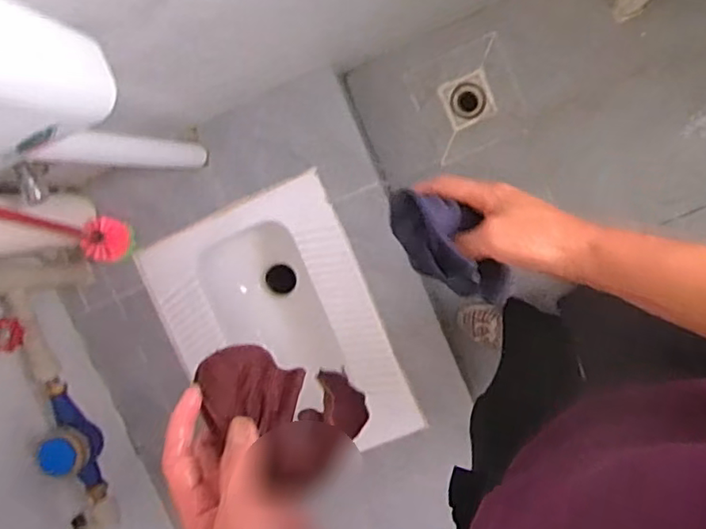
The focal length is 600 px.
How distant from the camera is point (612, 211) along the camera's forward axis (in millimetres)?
1242

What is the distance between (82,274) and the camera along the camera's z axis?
4.542 ft

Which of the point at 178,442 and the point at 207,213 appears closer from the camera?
the point at 178,442

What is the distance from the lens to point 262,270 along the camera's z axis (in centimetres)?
142.4

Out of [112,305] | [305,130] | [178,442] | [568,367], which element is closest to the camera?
[178,442]

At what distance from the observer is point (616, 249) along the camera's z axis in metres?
0.387

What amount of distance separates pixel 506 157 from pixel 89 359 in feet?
3.322

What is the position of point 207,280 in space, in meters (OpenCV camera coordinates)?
(-0.303, 0.034, 1.285)

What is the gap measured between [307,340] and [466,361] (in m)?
0.346

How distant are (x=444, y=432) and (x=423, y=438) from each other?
4.5cm

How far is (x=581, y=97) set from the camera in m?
1.226

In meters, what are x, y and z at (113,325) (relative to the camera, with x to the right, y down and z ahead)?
(-0.529, 0.136, 1.380)

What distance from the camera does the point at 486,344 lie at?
1268mm

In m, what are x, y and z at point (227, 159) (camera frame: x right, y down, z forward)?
(-0.254, -0.214, 1.252)

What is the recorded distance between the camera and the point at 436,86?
1.253 m

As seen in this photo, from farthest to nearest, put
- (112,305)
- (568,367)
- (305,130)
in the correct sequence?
(112,305) → (305,130) → (568,367)

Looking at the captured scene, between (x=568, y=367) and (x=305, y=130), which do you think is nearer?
(x=568, y=367)

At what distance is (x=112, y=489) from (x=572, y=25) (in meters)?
1.296

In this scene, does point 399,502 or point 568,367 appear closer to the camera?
point 568,367

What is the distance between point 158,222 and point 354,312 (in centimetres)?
44.9

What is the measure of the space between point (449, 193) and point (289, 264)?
1.008m

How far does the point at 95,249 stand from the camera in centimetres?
128.4

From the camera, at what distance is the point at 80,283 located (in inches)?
54.51
